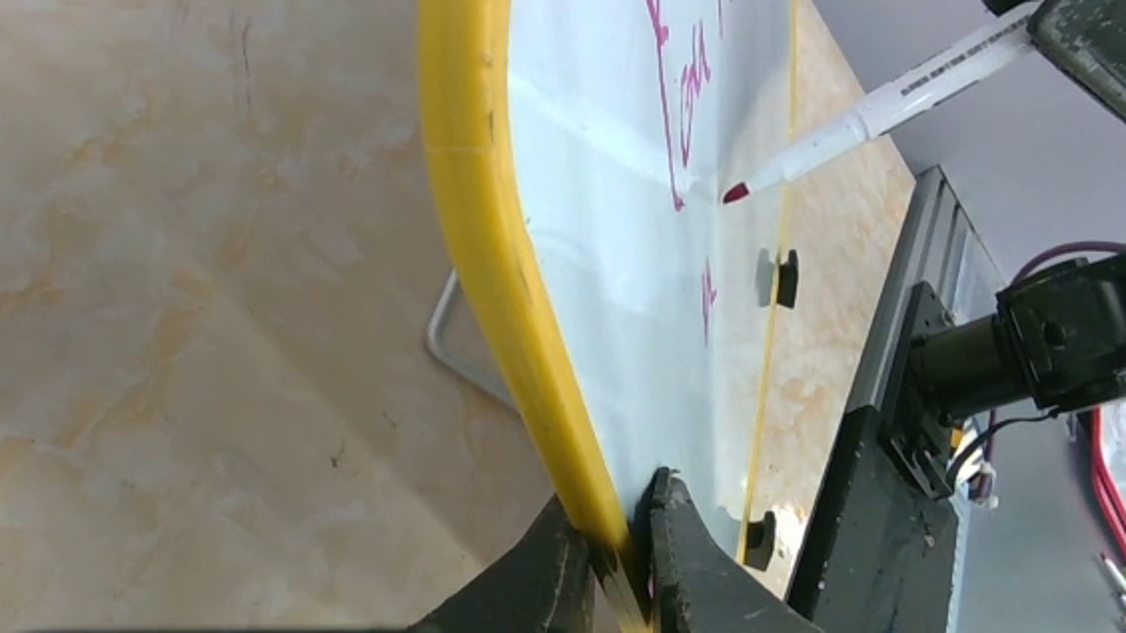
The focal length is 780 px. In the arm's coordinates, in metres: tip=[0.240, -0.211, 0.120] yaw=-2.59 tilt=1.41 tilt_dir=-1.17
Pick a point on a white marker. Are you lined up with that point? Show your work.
White marker: pixel (997, 42)
Going straight down, the gripper lands at: (363, 594)
Offset right in the picture: about 0.044 m
Offset up in the picture: about 0.098 m
Picture right, in the arm's axes = (cos(yaw), sin(yaw)) = (cos(-2.59), sin(-2.59)) = (-0.852, -0.524)
Picture up, in the arm's axes = (-sin(yaw), cos(yaw)) = (0.524, -0.852)
Move = offset right * picture right + offset up * picture up = 0.044 * (-0.852, -0.524) + 0.098 * (0.524, -0.852) = (0.014, -0.107) m
New position = tip + move = (0.240, -0.211) + (0.014, -0.107) = (0.254, -0.318) m
Distance to move = sqrt(0.014^2 + (-0.107)^2) = 0.108 m
Lined up (within 0.02 m)? 0.108 >= 0.02, so no
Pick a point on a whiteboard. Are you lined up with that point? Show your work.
Whiteboard: pixel (651, 22)
Going straight down, the gripper lands at: (363, 594)
Offset right in the picture: about -0.043 m, ignoring height (the point only appears right of the landing spot because of the viewpoint)
Offset up in the picture: about 0.047 m
Picture right, in the arm's axes = (cos(yaw), sin(yaw)) = (cos(-2.59), sin(-2.59)) = (-0.852, -0.524)
Picture up, in the arm's axes = (-sin(yaw), cos(yaw)) = (0.524, -0.852)
Move = offset right * picture right + offset up * picture up = -0.043 * (-0.852, -0.524) + 0.047 * (0.524, -0.852) = (0.061, -0.018) m
New position = tip + move = (0.240, -0.211) + (0.061, -0.018) = (0.301, -0.229) m
Distance to move = sqrt(0.061^2 + (-0.018)^2) = 0.064 m
Lined up (within 0.02 m)? 0.064 >= 0.02, so no
